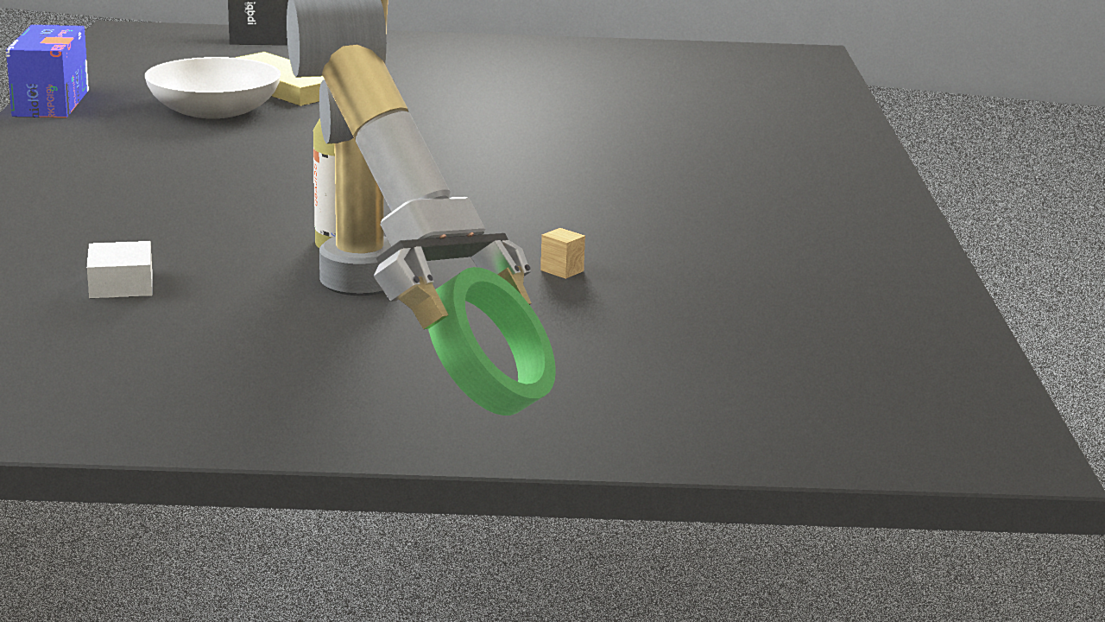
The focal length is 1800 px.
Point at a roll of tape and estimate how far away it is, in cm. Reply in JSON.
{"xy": [516, 332], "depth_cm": 120.6}
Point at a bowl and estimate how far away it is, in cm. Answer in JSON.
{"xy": [212, 80], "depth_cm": 211.1}
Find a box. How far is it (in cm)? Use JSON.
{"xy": [47, 71], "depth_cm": 199.5}
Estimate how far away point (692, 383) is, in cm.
140.9
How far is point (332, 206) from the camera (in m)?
1.63
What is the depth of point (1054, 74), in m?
5.07
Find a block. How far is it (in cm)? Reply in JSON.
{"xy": [562, 252], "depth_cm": 160.2}
